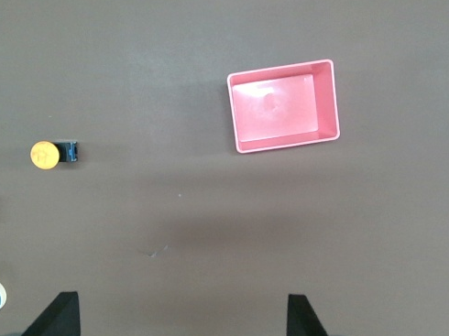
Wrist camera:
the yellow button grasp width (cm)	3.8
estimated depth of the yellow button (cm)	48.5
